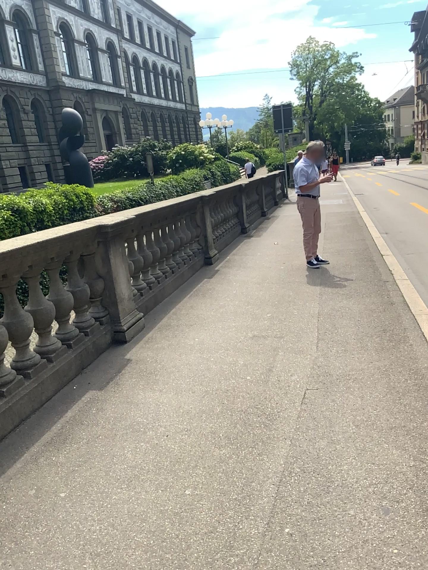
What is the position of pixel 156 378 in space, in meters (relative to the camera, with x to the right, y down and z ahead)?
(-0.41, 0.71, 3.38)

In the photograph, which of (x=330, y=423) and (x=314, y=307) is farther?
(x=314, y=307)

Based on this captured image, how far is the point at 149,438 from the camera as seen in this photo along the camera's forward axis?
8.66 ft

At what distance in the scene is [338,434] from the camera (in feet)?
8.43

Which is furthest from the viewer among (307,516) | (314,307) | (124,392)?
(314,307)

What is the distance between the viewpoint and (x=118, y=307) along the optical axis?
4121 millimetres

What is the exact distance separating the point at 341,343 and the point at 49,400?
7.34ft

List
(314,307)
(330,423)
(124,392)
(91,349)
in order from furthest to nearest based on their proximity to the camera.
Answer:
1. (314,307)
2. (91,349)
3. (124,392)
4. (330,423)

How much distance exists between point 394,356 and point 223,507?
1919mm

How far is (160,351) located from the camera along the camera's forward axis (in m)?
3.86

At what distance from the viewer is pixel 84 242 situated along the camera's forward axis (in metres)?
3.66

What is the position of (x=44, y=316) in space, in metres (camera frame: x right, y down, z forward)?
(-1.14, 0.25, 3.21)

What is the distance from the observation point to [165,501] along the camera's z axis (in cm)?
214

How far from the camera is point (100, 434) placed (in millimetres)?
2709

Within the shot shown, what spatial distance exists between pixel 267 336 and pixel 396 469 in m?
1.94

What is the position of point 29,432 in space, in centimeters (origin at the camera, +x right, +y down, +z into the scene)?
(-106, 88, 272)

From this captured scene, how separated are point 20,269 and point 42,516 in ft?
4.68

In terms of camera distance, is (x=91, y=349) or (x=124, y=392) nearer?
(x=124, y=392)

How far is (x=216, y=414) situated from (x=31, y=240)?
1586 mm

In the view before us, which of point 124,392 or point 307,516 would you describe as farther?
point 124,392

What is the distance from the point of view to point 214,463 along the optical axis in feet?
7.85

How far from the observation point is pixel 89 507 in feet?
7.00

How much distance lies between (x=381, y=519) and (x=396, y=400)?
1.01m
